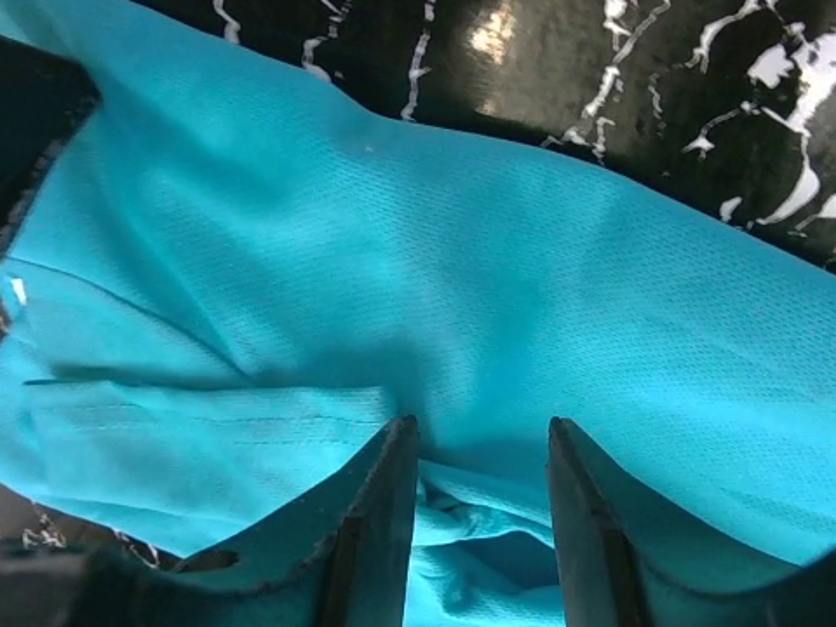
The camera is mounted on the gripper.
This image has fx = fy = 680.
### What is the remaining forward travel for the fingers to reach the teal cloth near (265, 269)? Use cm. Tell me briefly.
Something like 4.7 cm.

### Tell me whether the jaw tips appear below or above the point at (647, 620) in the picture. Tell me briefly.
In the picture, the jaw tips are above the point at (647, 620).

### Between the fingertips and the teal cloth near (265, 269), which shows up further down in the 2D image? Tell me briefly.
The fingertips are further down in the 2D image.

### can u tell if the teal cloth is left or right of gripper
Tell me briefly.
Going by the photo, left.

